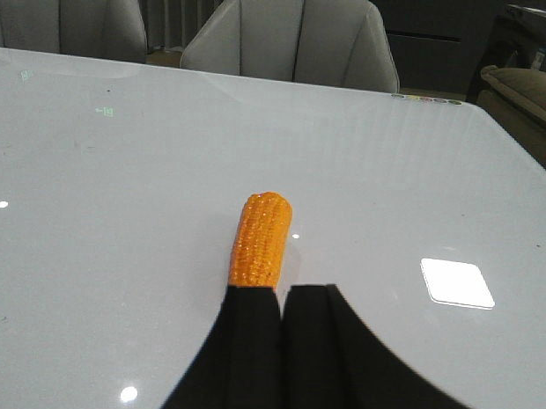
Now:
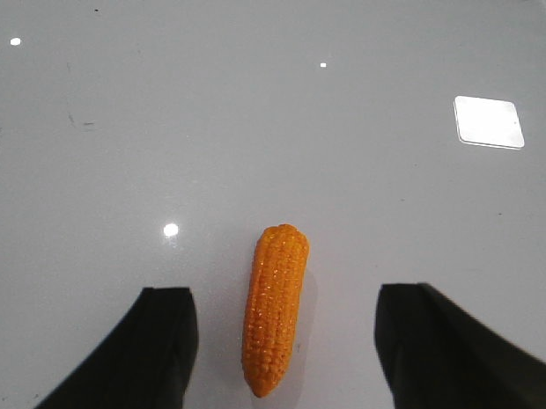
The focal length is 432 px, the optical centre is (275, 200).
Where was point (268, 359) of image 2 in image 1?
[255, 272]
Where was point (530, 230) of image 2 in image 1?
[493, 222]
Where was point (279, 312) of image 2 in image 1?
[266, 241]
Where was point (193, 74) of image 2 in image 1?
[187, 126]
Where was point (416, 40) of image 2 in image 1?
[375, 118]
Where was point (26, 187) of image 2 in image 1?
[26, 180]
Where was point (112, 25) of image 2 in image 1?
[119, 98]
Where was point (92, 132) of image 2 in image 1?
[94, 152]
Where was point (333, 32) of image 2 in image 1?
[305, 111]
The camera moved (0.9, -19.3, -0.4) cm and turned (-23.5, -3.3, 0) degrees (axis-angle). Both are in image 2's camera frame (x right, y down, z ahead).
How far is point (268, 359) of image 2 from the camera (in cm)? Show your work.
In image 1: (255, 272)
Lens distortion: small
Corrected for the turn = (255, 272) rotated by (23.5, 3.3, 0) degrees = (280, 92)
Shift in y = 92 - 359 = -267 px
Pixels from centre = 92 - 200 = -108 px
Depth = (focal length · move down - pixels from centre · move ahead) / shift = (432 · (-19.3) - (-108) · (-0.4)) / (-267) = (-8337.6 - 43.2) / (-267) = -8380.8 / (-267) = 31.4 cm
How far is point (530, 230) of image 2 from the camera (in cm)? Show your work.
In image 1: (493, 222)
Lens distortion: small
Corrected for the turn = (493, 222) rotated by (23.5, 3.3, 0) degrees = (542, 35)
Shift in y = 35 - 230 = -195 px
Pixels from centre = 35 - 200 = -165 px
Depth = (focal length · move down - pixels from centre · move ahead) / shift = (432 · (-19.3) - (-165) · (-0.4)) / (-195) = (-8337.6 - 66) / (-195) = -8403.6 / (-195) = 43.1 cm
